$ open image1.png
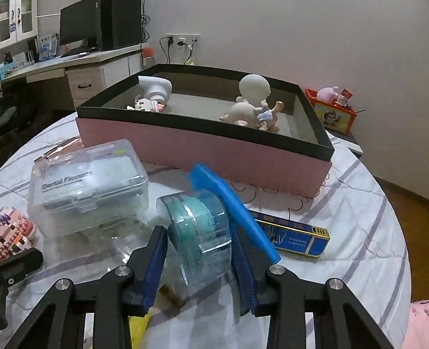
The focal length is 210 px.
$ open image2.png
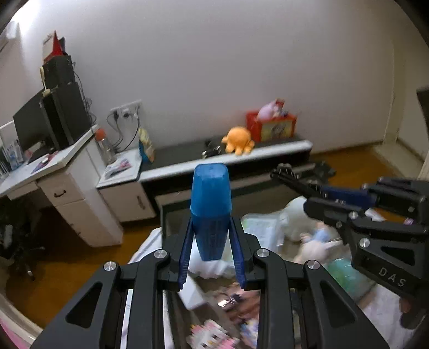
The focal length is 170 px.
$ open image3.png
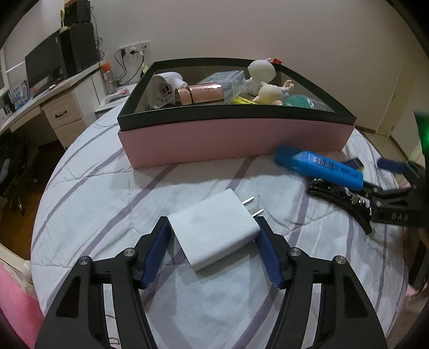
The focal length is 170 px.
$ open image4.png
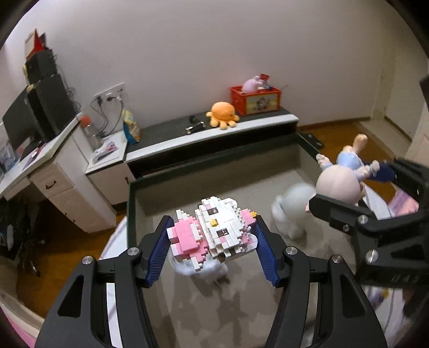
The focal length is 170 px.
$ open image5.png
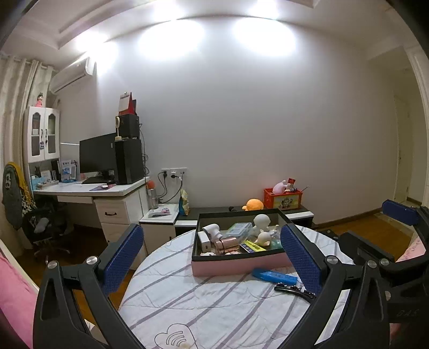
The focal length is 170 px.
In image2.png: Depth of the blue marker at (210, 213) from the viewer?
Depth: 9.4 cm.
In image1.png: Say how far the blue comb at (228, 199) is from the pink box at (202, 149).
About 6.8 cm.
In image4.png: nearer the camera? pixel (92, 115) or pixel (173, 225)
It's pixel (173, 225).
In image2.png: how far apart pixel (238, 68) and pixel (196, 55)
Roughly 30.2 cm in a straight line.
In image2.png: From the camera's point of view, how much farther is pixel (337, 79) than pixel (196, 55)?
Something like 24.2 cm.
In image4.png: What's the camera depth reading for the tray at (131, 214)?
It's about 18.8 cm away.
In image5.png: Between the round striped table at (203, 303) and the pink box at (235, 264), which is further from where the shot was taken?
Looks like the pink box.
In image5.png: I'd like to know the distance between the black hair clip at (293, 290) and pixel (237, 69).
That's roughly 168.6 cm.
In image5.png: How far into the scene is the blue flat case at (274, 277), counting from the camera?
It's about 28.1 cm away.
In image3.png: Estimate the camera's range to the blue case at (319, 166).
About 13.4 cm from the camera.
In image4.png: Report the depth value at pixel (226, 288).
Its depth is about 15.5 cm.
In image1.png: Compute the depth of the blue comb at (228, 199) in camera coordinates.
I'd estimate 13.9 cm.
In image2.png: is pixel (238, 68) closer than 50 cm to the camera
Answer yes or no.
no
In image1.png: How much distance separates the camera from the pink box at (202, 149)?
Maybe 18.9 cm.
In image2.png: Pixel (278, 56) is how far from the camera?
100.0 cm from the camera.
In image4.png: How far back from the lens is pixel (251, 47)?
Around 91.4 cm.
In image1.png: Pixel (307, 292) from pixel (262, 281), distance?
approx 2.0 cm
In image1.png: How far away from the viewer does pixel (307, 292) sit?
I'd say 6.6 cm.
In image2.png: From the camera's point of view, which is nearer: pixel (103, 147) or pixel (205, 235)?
Going with pixel (205, 235).
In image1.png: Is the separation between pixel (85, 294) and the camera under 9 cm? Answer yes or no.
yes
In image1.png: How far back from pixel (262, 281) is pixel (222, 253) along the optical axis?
Estimated 3.2 cm.
